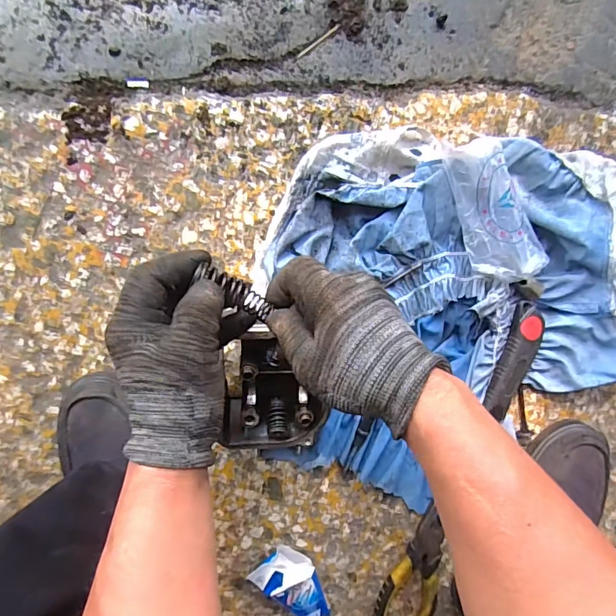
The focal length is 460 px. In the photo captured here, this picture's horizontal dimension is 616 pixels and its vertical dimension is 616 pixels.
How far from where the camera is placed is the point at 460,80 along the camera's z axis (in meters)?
0.48

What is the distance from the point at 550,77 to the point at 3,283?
608mm

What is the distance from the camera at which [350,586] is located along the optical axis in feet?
1.72

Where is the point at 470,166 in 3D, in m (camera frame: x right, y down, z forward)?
(0.156, -0.134, 0.435)

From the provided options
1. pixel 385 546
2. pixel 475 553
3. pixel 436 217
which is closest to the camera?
pixel 475 553

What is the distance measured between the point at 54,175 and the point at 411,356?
1.334ft

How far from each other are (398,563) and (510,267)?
36.0 centimetres

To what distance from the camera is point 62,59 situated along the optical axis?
46.4 cm

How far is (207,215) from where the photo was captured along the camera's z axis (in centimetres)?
48.0

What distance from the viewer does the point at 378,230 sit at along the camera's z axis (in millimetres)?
468

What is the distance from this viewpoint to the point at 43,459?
49.5 centimetres

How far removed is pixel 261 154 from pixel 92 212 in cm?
18.2

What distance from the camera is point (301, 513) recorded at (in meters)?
0.51

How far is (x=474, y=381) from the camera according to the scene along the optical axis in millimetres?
485

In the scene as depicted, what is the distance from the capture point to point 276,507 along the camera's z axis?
512 millimetres

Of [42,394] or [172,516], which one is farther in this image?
[42,394]

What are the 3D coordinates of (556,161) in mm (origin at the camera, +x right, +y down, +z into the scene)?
(255, -150, 465)

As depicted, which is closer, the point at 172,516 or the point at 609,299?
the point at 172,516

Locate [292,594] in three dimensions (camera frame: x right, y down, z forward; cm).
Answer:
(-1.6, 31.9, 49.9)

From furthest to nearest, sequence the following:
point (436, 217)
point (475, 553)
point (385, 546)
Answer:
point (385, 546), point (436, 217), point (475, 553)

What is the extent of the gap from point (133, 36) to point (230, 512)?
0.51 metres

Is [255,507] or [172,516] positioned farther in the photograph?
[255,507]

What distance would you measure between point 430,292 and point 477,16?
0.29 meters
